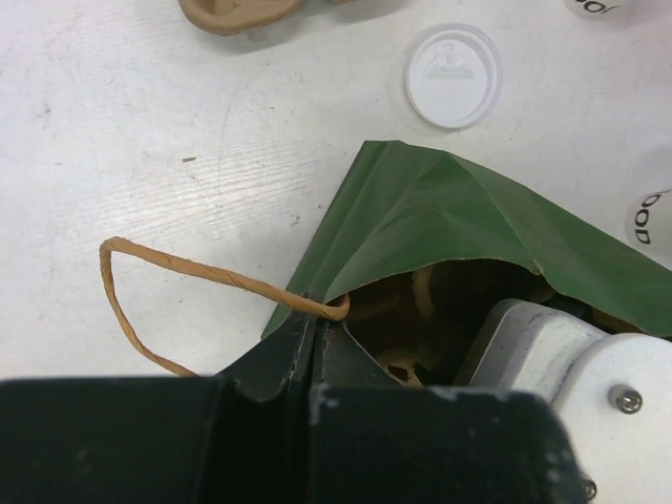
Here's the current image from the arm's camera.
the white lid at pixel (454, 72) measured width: 9.6 cm
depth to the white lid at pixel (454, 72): 39.8 cm
